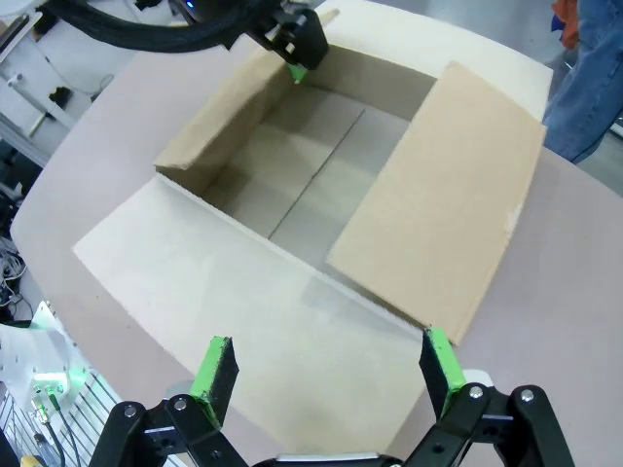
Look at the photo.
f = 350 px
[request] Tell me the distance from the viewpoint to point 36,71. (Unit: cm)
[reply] I'd estimate 230.9 cm.
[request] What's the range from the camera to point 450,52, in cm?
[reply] Roughly 35.8 cm.
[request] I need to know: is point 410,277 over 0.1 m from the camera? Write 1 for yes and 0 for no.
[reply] 1
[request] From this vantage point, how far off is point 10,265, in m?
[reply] Roughly 1.468 m.
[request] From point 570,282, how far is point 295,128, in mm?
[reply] I'd say 406 mm.
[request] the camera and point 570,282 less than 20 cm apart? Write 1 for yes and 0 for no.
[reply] 0
